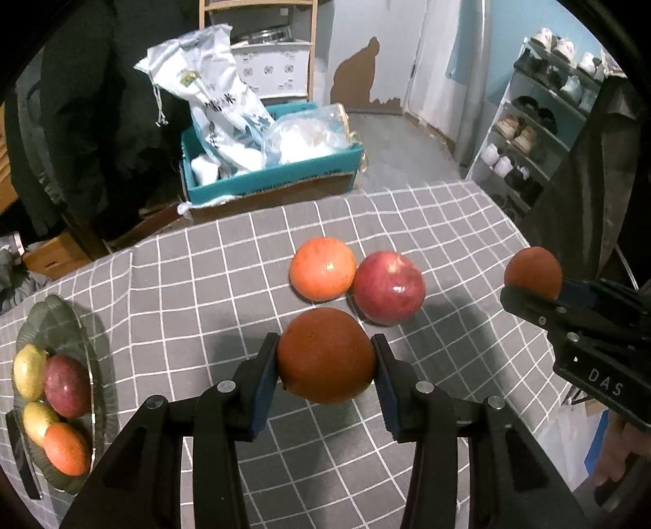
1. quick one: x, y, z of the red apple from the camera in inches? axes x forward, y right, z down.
(8.5, 2.3, 0.4)
